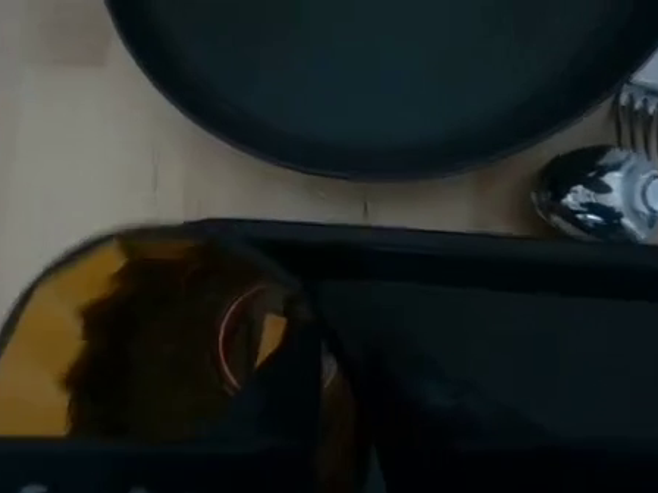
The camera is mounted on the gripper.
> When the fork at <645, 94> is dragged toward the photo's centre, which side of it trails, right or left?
right
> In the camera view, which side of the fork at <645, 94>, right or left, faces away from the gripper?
right
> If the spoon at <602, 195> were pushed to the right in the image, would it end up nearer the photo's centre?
no
